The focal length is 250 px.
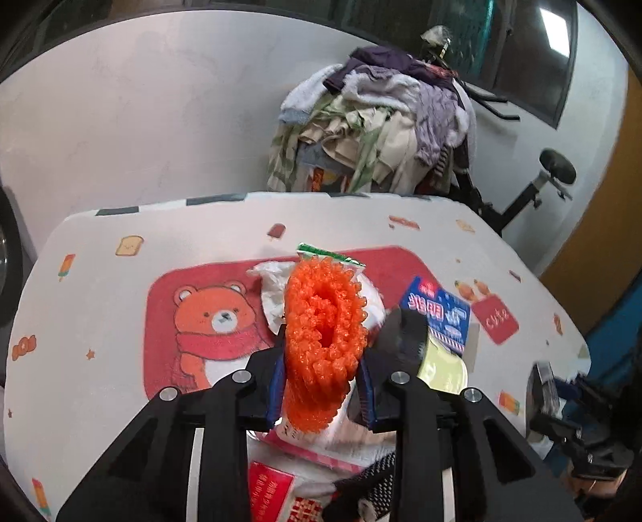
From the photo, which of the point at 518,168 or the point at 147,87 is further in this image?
the point at 518,168

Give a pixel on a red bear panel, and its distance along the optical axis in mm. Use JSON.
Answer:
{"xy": [208, 321], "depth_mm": 226}

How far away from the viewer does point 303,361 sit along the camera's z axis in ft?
0.302

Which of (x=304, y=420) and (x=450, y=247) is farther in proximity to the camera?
(x=450, y=247)

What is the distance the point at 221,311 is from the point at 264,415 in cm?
19.4

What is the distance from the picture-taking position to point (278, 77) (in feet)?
2.554

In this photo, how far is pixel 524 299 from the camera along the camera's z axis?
0.349 m

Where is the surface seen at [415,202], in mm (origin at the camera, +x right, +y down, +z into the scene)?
(220, -146, 519)

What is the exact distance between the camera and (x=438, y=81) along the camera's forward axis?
24.41 inches

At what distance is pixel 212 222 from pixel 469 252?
17.97 inches

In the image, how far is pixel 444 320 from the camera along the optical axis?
23.2cm

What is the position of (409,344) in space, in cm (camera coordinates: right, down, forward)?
(5.2, 4.4, 13.1)

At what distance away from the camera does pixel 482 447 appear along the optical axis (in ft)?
0.136

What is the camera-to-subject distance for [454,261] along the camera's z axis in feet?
1.256

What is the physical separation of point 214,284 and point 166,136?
31.96 inches

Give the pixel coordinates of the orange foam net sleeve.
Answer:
(325,337)

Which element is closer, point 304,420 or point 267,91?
point 304,420

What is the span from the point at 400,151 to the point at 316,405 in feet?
2.378

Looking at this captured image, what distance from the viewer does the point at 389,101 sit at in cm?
64.7
